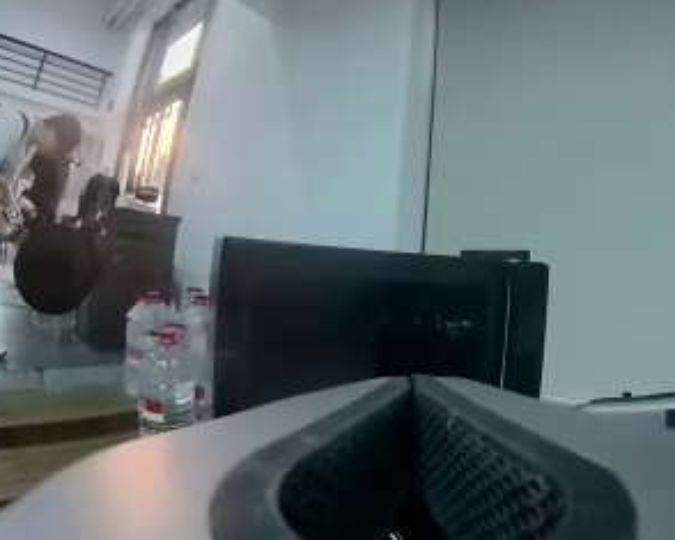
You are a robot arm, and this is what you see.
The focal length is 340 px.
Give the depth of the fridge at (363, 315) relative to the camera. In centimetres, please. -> ~42.2 centimetres
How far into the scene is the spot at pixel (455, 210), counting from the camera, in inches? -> ~64.8 inches
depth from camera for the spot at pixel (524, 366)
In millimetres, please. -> ~454 millimetres
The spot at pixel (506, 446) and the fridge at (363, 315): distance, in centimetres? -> ~35.0 centimetres
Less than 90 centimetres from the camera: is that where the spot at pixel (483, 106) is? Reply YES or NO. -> NO
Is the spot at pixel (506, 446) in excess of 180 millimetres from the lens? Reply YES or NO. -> NO
